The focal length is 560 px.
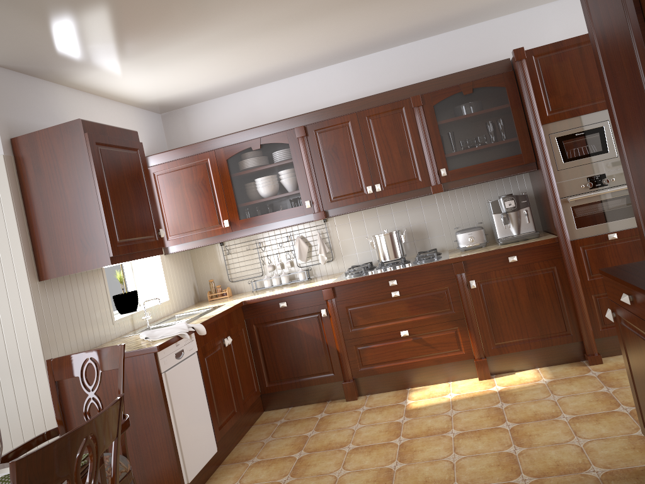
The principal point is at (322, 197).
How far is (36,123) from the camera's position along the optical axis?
10.5 ft

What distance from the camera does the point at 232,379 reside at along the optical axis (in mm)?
3583

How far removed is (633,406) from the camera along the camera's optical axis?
9.06ft

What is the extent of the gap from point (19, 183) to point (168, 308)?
5.14ft

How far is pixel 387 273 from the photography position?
12.3 ft

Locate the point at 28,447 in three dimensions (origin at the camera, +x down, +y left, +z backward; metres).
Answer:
(0.91, 1.07, -2.02)

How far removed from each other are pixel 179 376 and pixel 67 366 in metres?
0.84

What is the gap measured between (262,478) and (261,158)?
83.8 inches

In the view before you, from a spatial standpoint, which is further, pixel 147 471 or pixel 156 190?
pixel 156 190

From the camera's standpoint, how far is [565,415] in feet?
9.27

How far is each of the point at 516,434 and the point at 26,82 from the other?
3.27 meters

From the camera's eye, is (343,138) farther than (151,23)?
Yes

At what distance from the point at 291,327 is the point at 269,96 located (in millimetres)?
1875

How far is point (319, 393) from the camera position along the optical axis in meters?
3.91

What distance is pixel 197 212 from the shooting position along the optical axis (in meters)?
4.21

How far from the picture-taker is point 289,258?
449 cm

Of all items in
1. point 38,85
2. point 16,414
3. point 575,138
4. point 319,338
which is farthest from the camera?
point 319,338

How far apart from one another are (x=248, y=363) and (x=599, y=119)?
283 cm

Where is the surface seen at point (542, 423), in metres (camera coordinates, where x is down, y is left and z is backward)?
(1.14, -1.11, -2.80)

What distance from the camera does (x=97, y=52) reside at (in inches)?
124

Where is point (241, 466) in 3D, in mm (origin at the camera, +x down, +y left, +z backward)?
(1505, 454, -3121)

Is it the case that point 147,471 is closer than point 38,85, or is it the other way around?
point 147,471

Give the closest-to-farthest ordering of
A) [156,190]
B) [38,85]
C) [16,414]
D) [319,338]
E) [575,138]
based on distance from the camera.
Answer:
[16,414] → [38,85] → [575,138] → [319,338] → [156,190]
